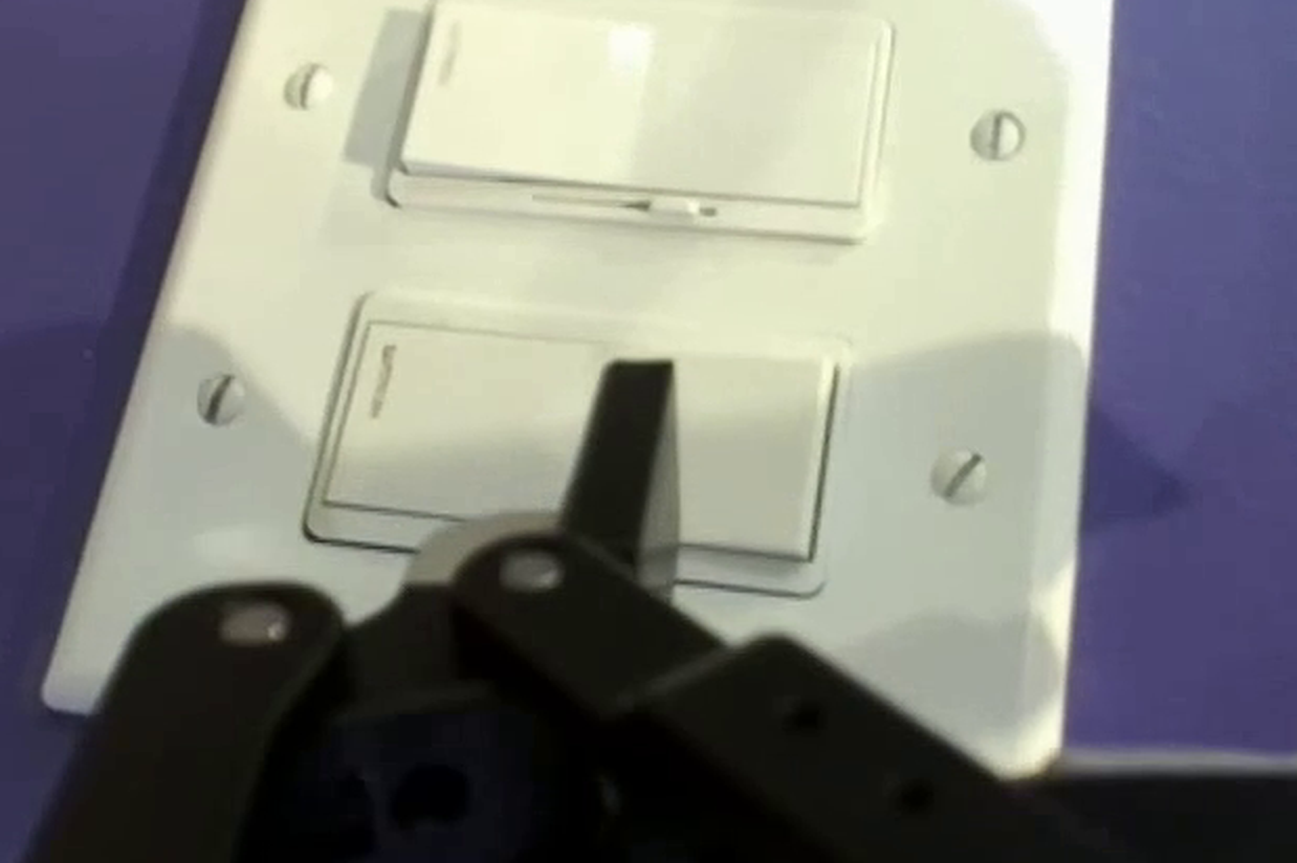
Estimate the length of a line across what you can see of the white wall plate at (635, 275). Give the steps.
True size ≈ 12.4 cm
Edges: (165, 278), (1091, 337)
Size in the image = √((1091 − 165)² + (337 − 278)²) = 928 px
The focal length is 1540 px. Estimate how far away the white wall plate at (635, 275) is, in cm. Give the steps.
Depth = focal length × true size / size in the image = 1540 × 12.4 / 928 = 20.6 cm
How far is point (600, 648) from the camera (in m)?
0.105
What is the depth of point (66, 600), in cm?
19.8
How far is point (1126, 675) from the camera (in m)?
0.182
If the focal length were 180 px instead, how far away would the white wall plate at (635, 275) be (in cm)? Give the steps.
Depth = focal length × true size / size in the image = 180 × 12.4 / 928 = 2.4 cm
